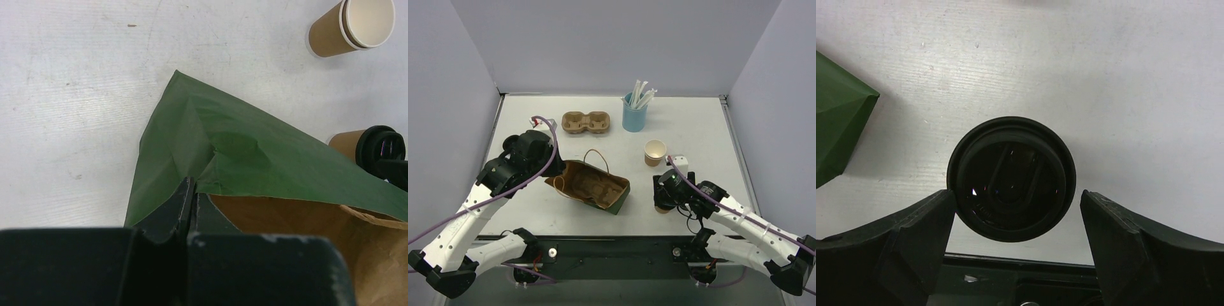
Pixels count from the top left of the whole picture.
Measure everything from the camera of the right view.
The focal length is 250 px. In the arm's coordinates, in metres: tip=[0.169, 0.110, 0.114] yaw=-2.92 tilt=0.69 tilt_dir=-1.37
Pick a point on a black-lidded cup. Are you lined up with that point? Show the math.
Black-lidded cup: pixel (1010, 178)
Going straight down, the gripper lands at: (1013, 179)
Error right in the picture ≈ -0.002 m
Error up in the picture ≈ 0.000 m
Picture right, in the arm's axes = (cos(yaw), sin(yaw)) = (cos(-2.92), sin(-2.92)) = (-0.976, -0.220)
Picture up, in the arm's axes = (-sin(yaw), cos(yaw)) = (0.220, -0.976)
Move = error right · picture right + error up · picture up = -0.002 · (-0.976, -0.220) + 0.000 · (0.220, -0.976) = (0.002, 0.000) m
Goal = tip + move = (0.169, 0.110) + (0.002, 0.000) = (0.171, 0.110) m
Distance to move = √(0.002² + 0.000²) = 0.002 m
Lined up (within 0.02 m)? 0.002 < 0.02, so yes
